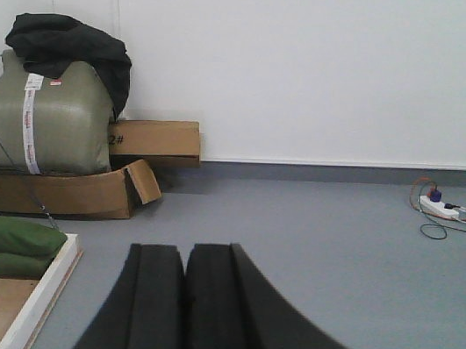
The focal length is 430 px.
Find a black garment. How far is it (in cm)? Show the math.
Location: (51, 40)
Opposite edges: (14, 24), (129, 84)
Span in pixels = √((129 − 14)² + (84 − 24)²) = 130 px
True span ≈ 60.5 cm
Depth = focal length × true span ÷ span in pixels = 430 × 60.5 ÷ 130 = 200.1 cm
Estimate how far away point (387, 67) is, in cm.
222.6
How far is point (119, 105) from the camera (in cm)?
224.0
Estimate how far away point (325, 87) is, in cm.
228.8
